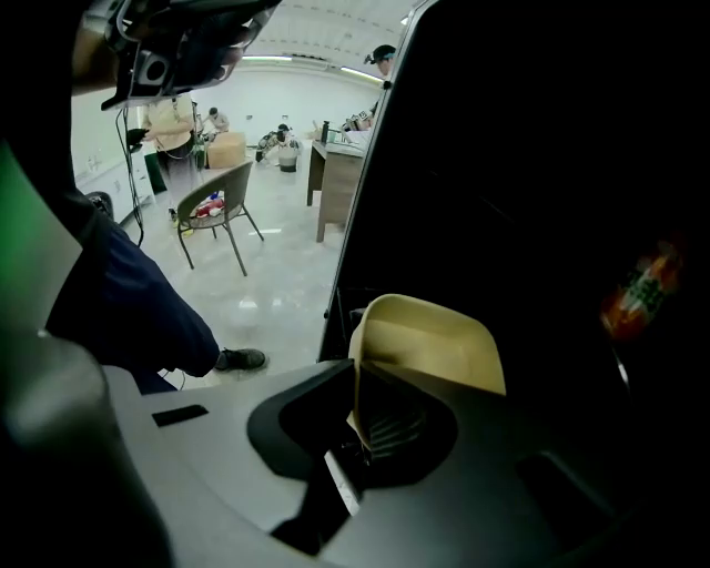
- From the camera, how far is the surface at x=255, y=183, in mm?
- Approx. 1978 mm.
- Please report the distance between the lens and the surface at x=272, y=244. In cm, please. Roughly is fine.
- Approx. 125 cm.
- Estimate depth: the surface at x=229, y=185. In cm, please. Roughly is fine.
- Approx. 64 cm.
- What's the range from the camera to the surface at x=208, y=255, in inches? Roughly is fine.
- Approx. 40 in.
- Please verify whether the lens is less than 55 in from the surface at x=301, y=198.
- No.
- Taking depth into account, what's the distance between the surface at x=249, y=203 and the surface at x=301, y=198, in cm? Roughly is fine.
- Approx. 62 cm.
